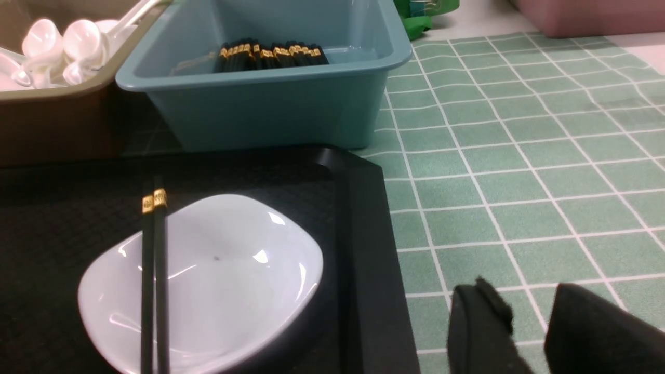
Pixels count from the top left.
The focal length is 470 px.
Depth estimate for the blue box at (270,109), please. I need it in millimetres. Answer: 384 mm.
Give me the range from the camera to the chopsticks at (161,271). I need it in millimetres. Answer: 300 mm.
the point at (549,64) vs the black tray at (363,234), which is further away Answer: The point at (549,64).
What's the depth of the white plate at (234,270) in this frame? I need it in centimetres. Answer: 30.9 cm.
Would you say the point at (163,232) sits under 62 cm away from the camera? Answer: Yep.
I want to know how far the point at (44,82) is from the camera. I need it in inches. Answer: 16.9 in.
